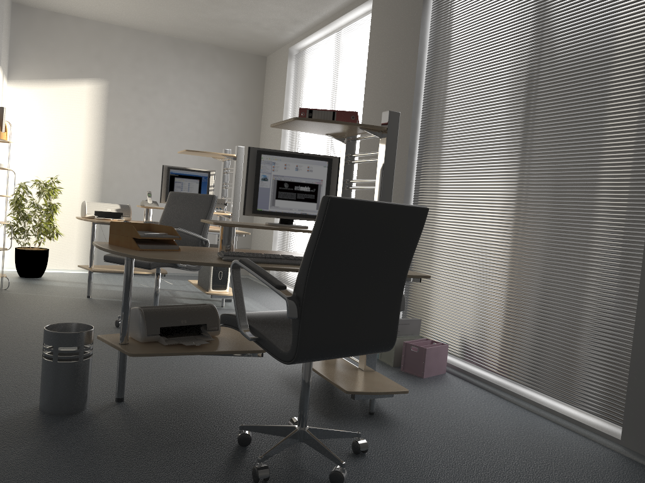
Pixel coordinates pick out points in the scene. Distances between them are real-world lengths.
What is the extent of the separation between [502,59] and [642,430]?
2.28 meters

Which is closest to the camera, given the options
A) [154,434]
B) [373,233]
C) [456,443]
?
[373,233]

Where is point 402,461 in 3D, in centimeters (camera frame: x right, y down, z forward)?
(33, 90, 229)

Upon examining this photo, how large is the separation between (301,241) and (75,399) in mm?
3984

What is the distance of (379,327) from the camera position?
2.12 meters

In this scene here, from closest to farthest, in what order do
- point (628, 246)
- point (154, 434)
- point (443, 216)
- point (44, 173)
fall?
1. point (154, 434)
2. point (628, 246)
3. point (443, 216)
4. point (44, 173)

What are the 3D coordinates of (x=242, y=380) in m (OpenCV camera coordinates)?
(-0.45, 0.79, 3.17)

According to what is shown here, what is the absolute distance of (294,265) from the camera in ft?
8.46

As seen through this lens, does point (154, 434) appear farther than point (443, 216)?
No

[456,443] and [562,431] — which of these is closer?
[456,443]

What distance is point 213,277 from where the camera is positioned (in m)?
5.27

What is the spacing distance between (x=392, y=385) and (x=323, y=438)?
68cm

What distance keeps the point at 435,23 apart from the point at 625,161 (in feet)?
6.70

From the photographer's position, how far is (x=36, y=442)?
85.5 inches

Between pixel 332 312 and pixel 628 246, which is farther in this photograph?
pixel 628 246

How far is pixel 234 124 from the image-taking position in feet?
24.2

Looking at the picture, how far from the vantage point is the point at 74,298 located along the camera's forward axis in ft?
16.7

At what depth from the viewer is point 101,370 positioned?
311 cm

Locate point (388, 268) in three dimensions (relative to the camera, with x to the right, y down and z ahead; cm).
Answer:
(25, 10, 208)

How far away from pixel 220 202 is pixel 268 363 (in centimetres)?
246

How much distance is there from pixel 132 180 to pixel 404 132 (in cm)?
389

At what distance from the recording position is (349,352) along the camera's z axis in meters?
2.06

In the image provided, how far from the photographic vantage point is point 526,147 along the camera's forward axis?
10.9 ft
